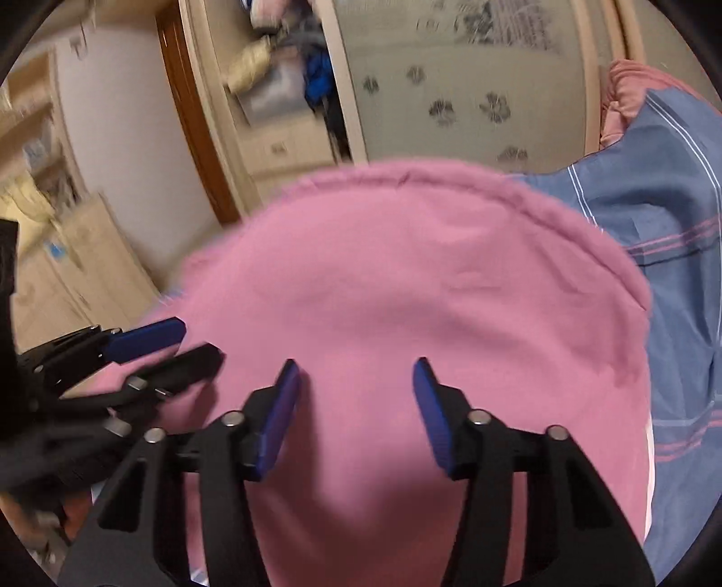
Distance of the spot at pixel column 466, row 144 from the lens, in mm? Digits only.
725
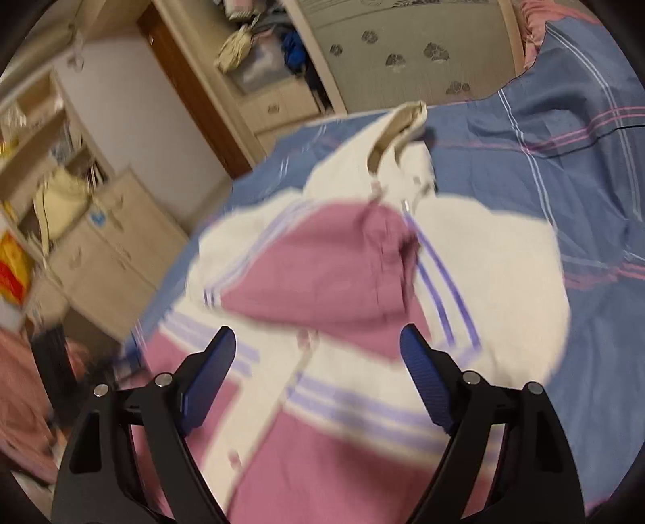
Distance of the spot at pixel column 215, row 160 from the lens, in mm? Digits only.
2078
